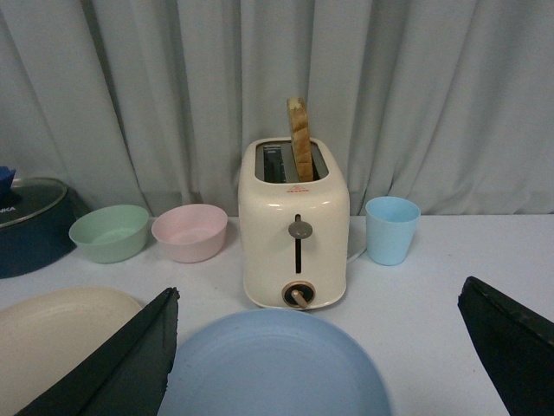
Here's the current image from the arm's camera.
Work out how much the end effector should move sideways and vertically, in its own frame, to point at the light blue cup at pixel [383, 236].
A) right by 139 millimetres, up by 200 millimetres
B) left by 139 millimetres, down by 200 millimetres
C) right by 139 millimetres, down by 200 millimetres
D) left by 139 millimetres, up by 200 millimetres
C)
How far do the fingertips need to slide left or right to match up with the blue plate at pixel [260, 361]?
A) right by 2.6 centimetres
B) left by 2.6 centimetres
B)
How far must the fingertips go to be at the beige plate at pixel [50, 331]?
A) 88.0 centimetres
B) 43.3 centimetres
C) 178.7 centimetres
B)
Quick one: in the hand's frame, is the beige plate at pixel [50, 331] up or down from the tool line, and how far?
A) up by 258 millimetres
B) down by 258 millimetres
B)
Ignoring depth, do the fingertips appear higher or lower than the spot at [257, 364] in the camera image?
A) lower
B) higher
B)
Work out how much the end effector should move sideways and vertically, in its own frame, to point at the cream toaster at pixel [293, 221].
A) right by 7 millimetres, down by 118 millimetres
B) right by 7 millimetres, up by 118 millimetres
A)
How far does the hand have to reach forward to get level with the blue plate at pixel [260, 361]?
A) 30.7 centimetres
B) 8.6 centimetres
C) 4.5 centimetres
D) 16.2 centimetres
D)
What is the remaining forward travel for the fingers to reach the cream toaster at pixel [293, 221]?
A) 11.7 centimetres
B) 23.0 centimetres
B)
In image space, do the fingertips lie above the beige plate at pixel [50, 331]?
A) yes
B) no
A)
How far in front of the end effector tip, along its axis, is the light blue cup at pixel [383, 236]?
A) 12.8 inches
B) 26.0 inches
A)
